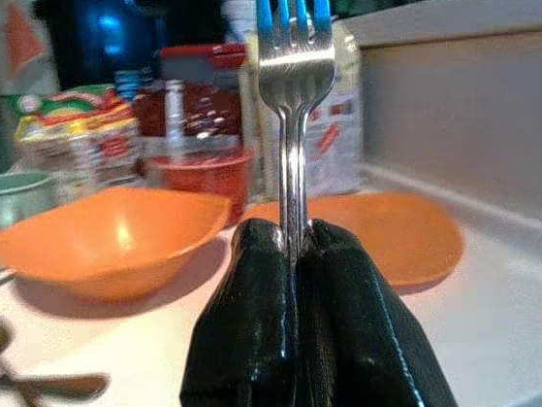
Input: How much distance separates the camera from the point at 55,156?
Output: around 46.5 centimetres
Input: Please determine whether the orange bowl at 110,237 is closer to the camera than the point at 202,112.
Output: yes
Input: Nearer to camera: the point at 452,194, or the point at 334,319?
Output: the point at 334,319
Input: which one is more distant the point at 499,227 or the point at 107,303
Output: the point at 499,227
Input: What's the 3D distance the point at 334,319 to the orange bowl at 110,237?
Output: around 36.4 centimetres
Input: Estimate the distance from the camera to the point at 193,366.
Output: around 6.1 centimetres
